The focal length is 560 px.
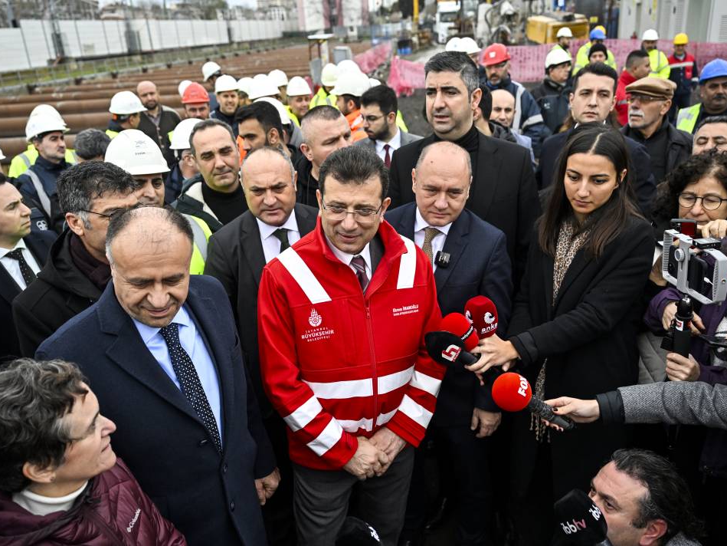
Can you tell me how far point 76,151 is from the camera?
5.03 metres

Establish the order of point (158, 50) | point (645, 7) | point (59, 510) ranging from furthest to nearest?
1. point (158, 50)
2. point (645, 7)
3. point (59, 510)

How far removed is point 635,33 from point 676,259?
27210 millimetres

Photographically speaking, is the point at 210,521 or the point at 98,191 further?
the point at 98,191

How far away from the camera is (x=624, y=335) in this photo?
289 centimetres

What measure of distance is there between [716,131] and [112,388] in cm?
409

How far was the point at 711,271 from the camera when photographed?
2.19 metres

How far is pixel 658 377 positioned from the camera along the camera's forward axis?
2955 millimetres

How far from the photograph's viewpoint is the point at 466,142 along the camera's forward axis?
364 cm

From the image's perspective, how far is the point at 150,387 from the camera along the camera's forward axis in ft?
6.72

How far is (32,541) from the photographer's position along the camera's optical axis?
1.58 m

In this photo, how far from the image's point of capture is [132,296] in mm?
2047

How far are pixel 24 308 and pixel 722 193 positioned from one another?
141 inches

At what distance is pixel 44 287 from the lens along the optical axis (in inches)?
101

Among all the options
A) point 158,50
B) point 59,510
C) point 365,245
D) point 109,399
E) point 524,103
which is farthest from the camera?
point 158,50

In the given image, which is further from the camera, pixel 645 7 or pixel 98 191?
pixel 645 7

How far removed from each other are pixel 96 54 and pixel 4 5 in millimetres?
6958

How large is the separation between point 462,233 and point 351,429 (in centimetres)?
116

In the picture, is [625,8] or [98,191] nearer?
[98,191]

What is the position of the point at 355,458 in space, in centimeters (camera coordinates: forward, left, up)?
(257, 4, -85)

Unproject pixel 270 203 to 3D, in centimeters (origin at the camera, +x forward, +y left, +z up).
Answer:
(306, 50, 38)

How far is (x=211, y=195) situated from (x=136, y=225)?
2.06 m

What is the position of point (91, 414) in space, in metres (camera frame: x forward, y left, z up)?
(1.79, 0.86, -0.45)
